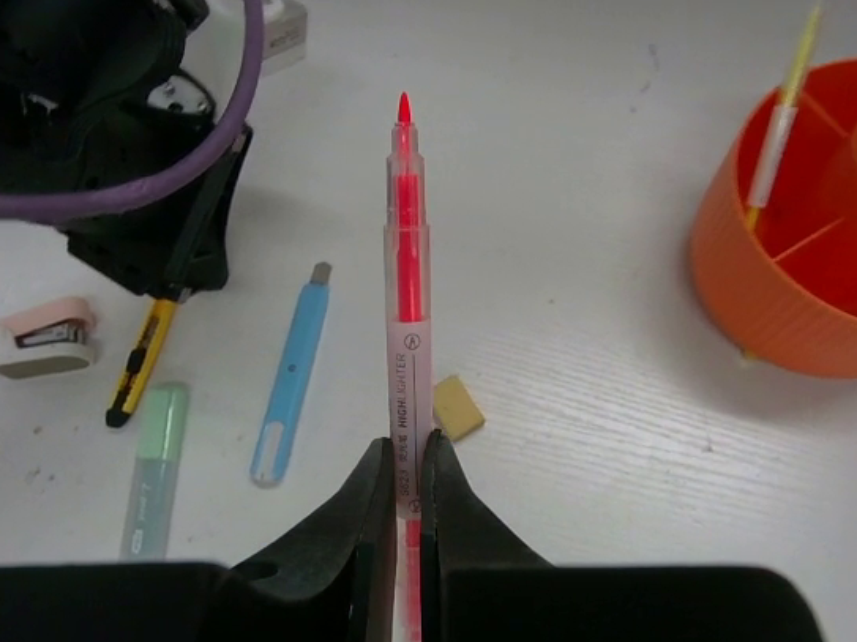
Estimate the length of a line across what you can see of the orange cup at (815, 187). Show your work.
True size ≈ 15.2 cm
Opposite edges: (815, 70), (815, 374)
Size in pixels = 374 − 70 = 304 px
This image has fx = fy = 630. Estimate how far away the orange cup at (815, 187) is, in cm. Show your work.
Depth = focal length × true size ÷ size in pixels = 630 × 15.2 ÷ 304 = 31.5 cm
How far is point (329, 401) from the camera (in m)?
0.371
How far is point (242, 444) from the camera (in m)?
0.367
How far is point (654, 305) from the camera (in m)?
0.375
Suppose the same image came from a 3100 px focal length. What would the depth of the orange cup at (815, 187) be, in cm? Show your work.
Depth = focal length × true size ÷ size in pixels = 3100 × 15.2 ÷ 304 = 155.0 cm
